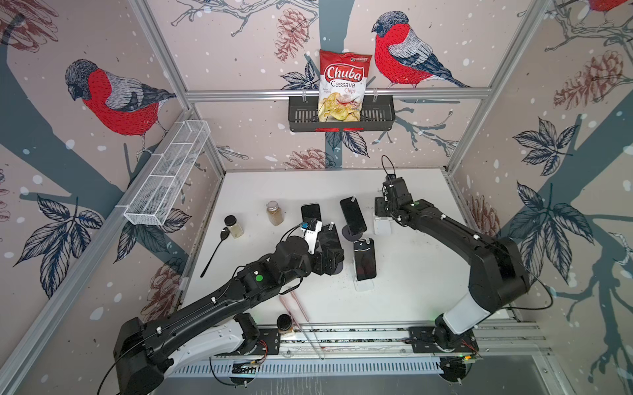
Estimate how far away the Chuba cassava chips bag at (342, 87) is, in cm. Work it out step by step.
Opposite edges: (319, 85), (365, 89)
Real span: about 16.7 cm
Span in the image = sqrt((365 - 319)^2 + (89 - 85)^2) = 46 px
Focal length: about 240 px
Distance = focal length * real span / span in the image = 240 * 16.7 / 46 = 87.1 cm
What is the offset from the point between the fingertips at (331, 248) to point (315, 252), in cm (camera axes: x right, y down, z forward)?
-4.5, -1.2, -9.2
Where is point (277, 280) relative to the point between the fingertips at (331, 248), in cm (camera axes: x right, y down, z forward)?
-12.8, 2.8, -18.4
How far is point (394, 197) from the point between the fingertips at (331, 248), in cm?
24.6
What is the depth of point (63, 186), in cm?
52.7
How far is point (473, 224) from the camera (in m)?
1.076
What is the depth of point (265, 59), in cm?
87.7
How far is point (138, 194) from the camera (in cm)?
68.0
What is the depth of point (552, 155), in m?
0.699
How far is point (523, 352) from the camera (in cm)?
73.4
